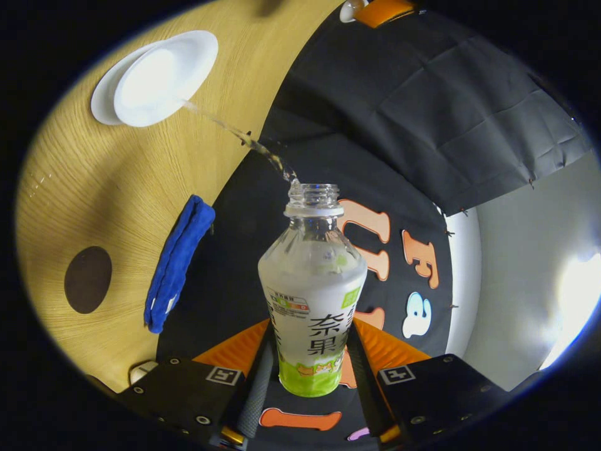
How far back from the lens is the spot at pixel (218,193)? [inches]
roughly 20.9in

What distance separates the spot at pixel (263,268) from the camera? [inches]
roughly 3.6in

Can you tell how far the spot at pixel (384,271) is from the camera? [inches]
roughly 25.2in

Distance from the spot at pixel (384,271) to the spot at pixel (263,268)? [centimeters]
roughly 65.1cm

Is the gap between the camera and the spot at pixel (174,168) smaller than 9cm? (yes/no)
no

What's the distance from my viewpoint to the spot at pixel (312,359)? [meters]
roughly 0.096m

